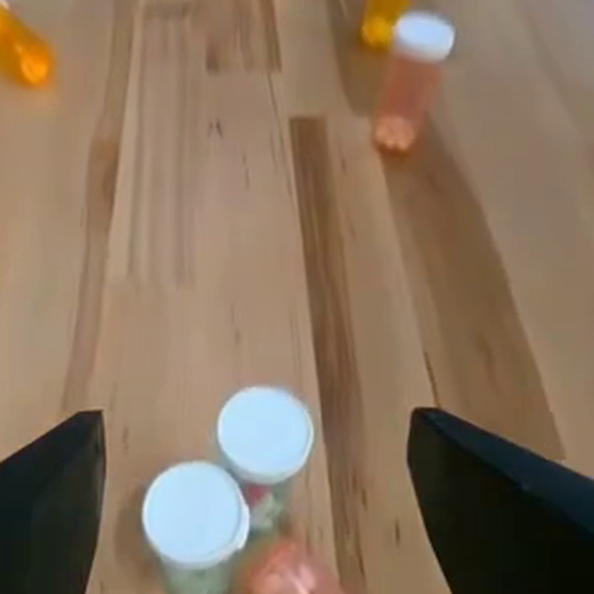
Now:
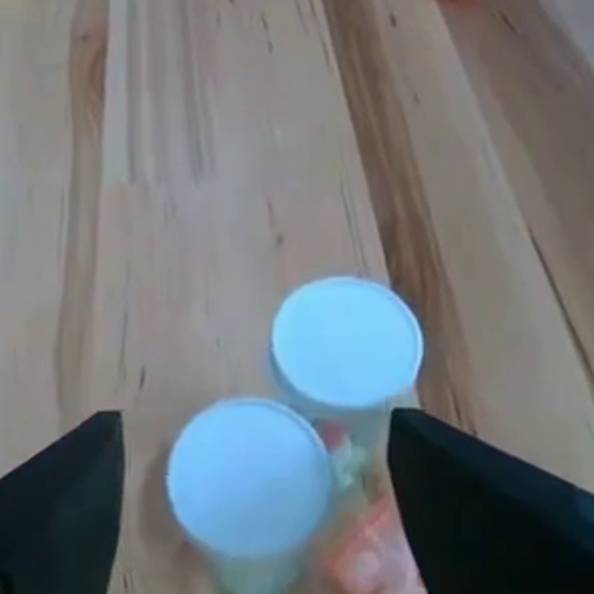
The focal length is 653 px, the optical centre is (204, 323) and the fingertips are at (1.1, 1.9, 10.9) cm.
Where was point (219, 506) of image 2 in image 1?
[173, 535]
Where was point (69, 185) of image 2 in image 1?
[80, 276]
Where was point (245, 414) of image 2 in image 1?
[197, 472]
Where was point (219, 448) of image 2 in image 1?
[178, 495]
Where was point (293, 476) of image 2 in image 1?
[224, 520]
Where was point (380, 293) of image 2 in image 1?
[294, 403]
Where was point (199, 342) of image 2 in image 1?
[169, 414]
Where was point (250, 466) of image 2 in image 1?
[196, 509]
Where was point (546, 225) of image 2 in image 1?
[437, 351]
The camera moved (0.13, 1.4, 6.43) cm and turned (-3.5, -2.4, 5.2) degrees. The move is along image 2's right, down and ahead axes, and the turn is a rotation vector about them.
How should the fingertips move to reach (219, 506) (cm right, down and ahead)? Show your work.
Same point in image 1: (173, 535)
Lens distortion: small, but the parallax is too slight for a reliable depth
Depth ≈ 10.1 cm
Right of the camera = (x - centre x) × depth / focal length = (219 - 204) × 10.1 / 653 = 0.2 cm
Down from the camera = (y - centre y) × depth / focal length = (506 - 323) × 10.1 / 653 = 2.8 cm
From the fingertips = (right, down, depth) - fingertips = (0.2, 2.8, 10.1) - (1.1, 1.9, 10.9) = (-0.9, 0.9, -0.8) cm
If I closed now, would that point be between the fingertips? yes
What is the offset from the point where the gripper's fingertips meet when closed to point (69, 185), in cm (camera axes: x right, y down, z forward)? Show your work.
Same point in image 1: (80, 276)
Lens distortion: small
Without the rotation = (80, 276) rotated by (3.5, 2.4, -5.2) degrees = (102, 246)
Disparity in y = 246 - 185 = 61 px
Pixels from centre = 246 - 323 = -77 px
Depth = (focal length × move down - pixels from centre × move ahead) / disparity = (653 × 1.4 - (-77) × 6.43) / 61 = (914.2 - (-495.11)) / 61 = 1409.31 / 61 = 23.1 cm
Right of the camera = (x - centre x) × depth / focal length = (69 - 204) × 23.1 / 653 = -4.8 cm
Down from the camera = (y - centre y) × depth / focal length = (185 - 323) × 23.1 / 653 = -4.9 cm
From the fingertips = (right, down, depth) - fingertips = (-4.8, -4.9, 23.1) - (1.1, 1.9, 10.9) = (-5.9, -6.8, 12.2) cm
If I closed now, would that point be between the fingertips? no
